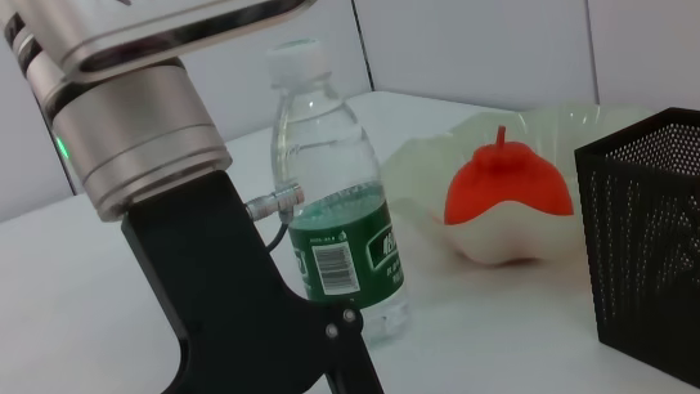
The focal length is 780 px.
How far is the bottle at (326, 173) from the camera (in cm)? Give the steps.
Actual size ≈ 17.4 cm
Edges: (292, 44), (371, 341)
Apparent size = √((371 - 292)² + (341 - 44)²) = 307 px
Distance from the camera = focal length · actual size / apparent size = 780 · 17.4 / 307 = 44.2 cm
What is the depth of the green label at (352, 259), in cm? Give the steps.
Actual size ≈ 5.7 cm
Edges: (301, 273), (397, 248)
Apparent size = √((397 - 301)² + (273 - 248)²) = 99 px
Distance from the camera = focal length · actual size / apparent size = 780 · 5.7 / 99 = 44.9 cm
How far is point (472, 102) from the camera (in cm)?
91.9
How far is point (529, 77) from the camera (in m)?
0.83
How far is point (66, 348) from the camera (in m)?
0.53
